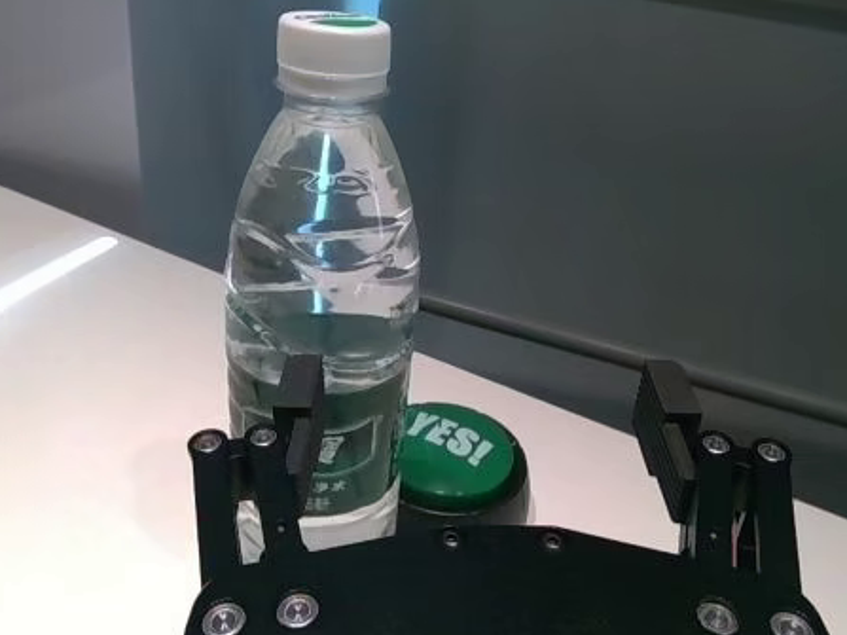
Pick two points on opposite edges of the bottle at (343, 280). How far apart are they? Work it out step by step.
Actual size ≈ 6.0 cm
Edges: (226, 280), (417, 280)
Size in the image = 417 - 226 = 191 px
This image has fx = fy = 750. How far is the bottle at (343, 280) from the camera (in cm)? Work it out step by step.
Depth = focal length × actual size / size in the image = 750 × 6.0 / 191 = 23.6 cm
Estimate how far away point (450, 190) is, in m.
0.959
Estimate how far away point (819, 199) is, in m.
0.791
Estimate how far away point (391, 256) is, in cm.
22.6
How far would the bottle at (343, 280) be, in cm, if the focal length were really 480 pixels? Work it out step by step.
Depth = focal length × actual size / size in the image = 480 × 6.0 / 191 = 15.1 cm
